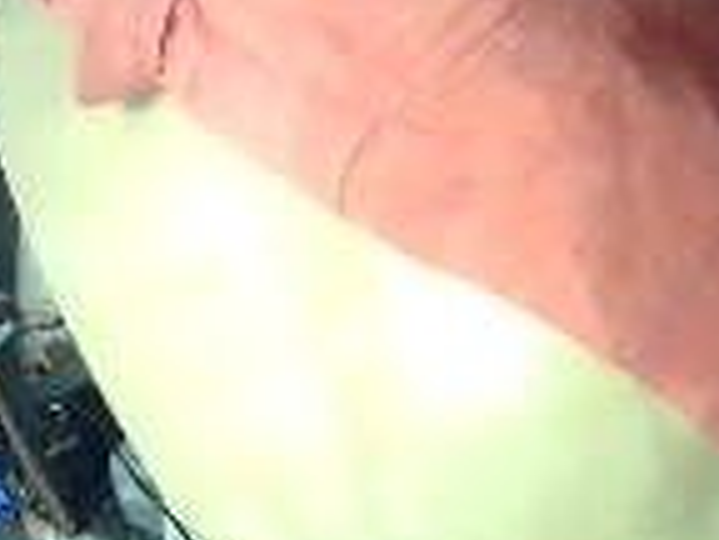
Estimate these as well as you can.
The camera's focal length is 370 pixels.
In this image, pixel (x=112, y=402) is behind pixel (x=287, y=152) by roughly 143mm.
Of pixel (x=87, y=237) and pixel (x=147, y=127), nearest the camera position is pixel (x=147, y=127).
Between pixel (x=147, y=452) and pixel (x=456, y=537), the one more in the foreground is pixel (x=456, y=537).
